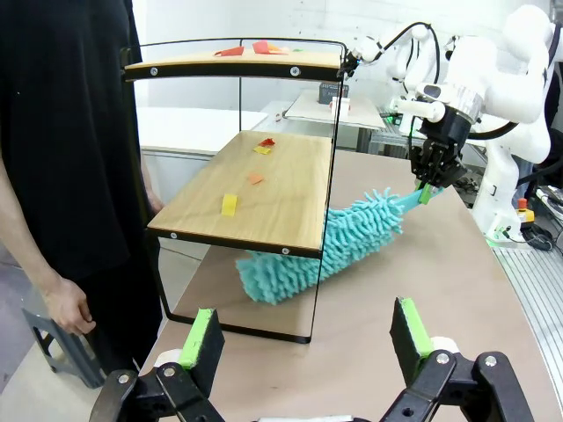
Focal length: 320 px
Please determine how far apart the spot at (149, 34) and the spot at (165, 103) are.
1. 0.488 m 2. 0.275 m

1. 0.488 m

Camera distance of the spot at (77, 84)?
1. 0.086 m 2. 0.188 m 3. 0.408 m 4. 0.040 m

3. 0.408 m

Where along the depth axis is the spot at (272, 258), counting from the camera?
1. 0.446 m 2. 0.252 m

1. 0.446 m

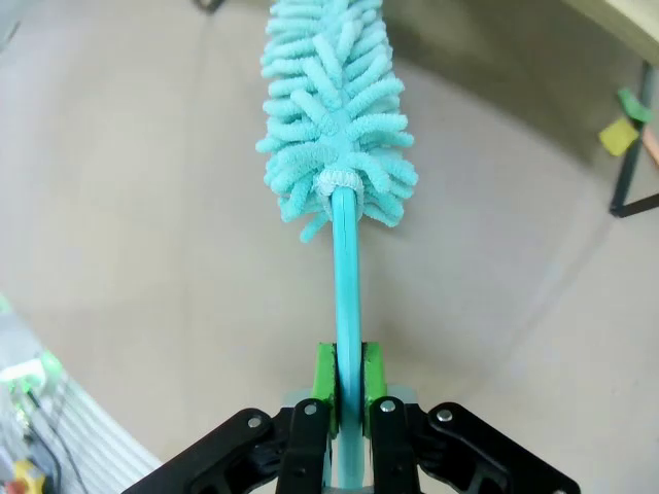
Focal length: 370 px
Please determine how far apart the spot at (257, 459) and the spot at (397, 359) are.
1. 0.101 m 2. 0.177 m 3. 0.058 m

2. 0.177 m

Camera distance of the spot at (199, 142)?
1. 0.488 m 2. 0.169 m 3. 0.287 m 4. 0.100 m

3. 0.287 m

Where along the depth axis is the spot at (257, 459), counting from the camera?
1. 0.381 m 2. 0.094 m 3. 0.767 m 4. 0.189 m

2. 0.094 m

